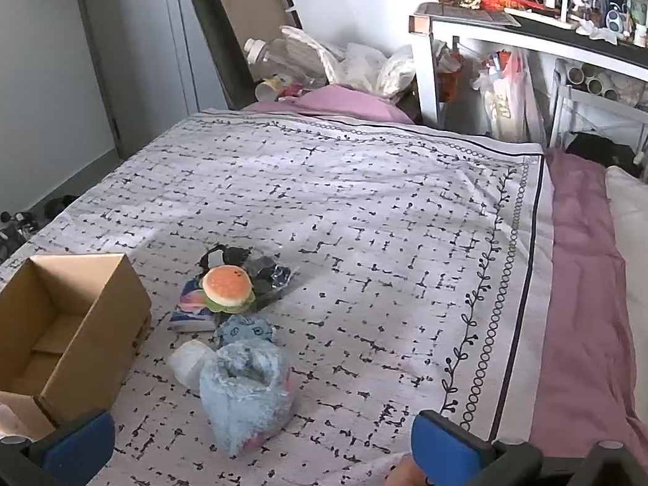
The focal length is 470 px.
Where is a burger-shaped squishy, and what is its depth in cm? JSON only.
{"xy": [226, 288], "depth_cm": 47.7}
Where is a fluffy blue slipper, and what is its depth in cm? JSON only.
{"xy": [245, 394], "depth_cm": 35.3}
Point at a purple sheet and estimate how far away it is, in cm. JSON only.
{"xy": [577, 295], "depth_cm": 44.2}
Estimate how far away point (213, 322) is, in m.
0.483
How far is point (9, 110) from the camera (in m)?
1.410
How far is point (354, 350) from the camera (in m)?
0.449
